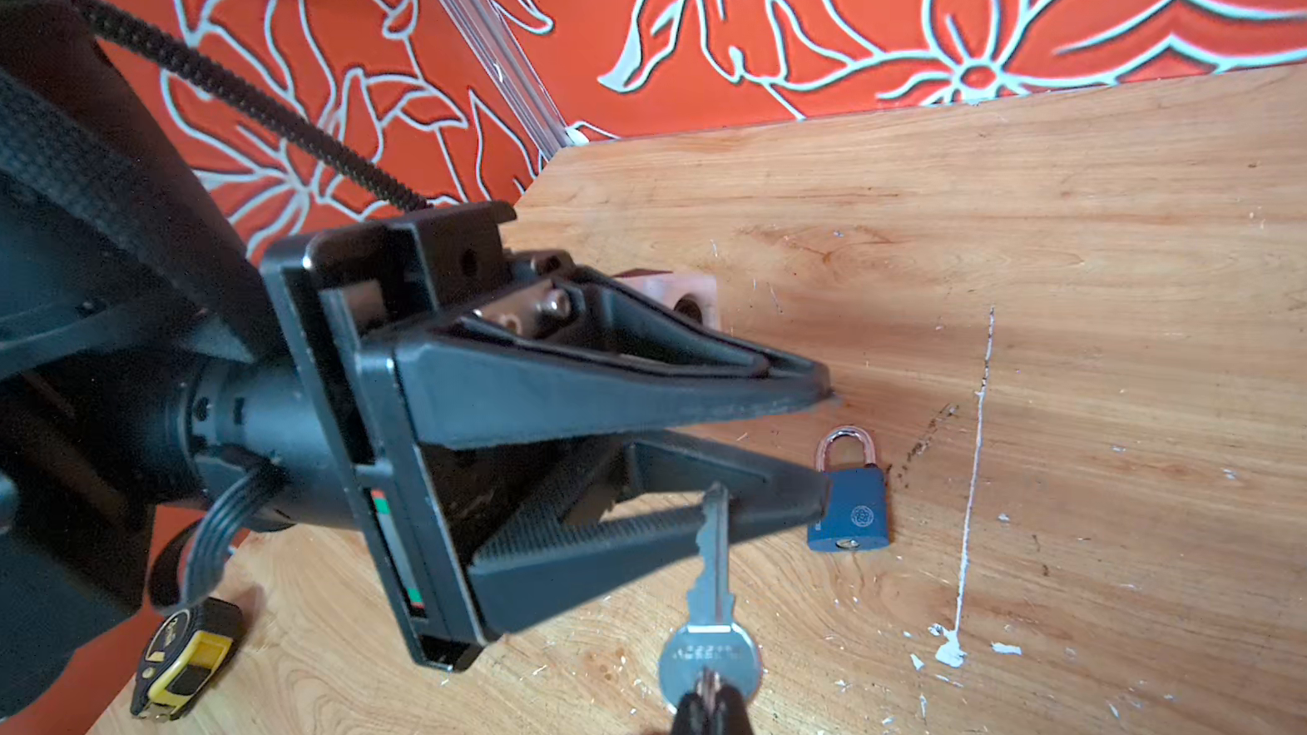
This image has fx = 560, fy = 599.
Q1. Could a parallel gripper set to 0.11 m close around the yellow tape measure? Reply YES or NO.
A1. YES

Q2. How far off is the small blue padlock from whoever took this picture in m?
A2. 0.265 m

